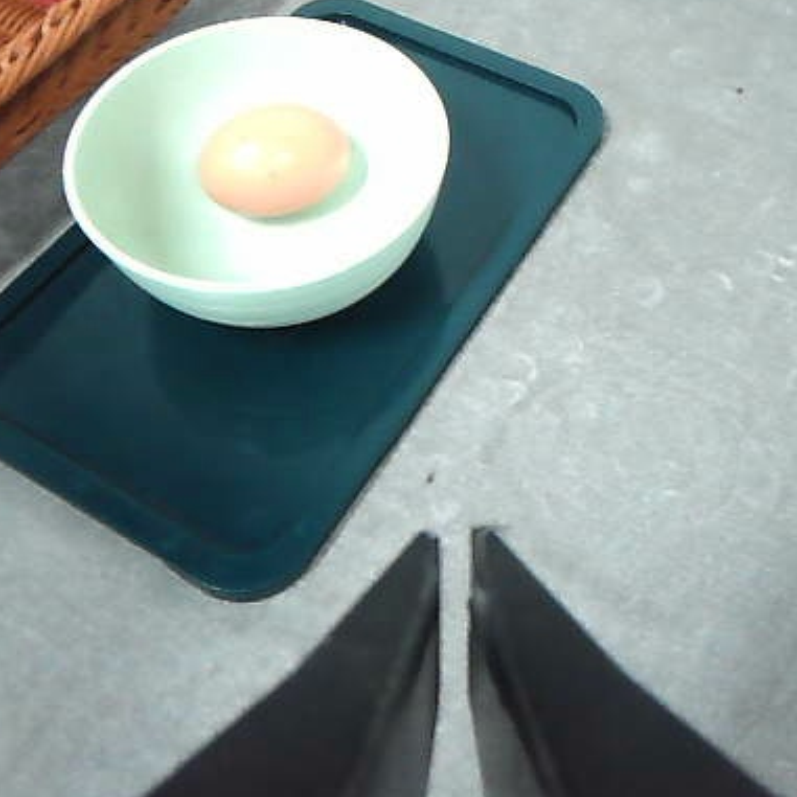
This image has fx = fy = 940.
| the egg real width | 5.9 centimetres |
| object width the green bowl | 13.1 centimetres |
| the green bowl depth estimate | 37.3 centimetres |
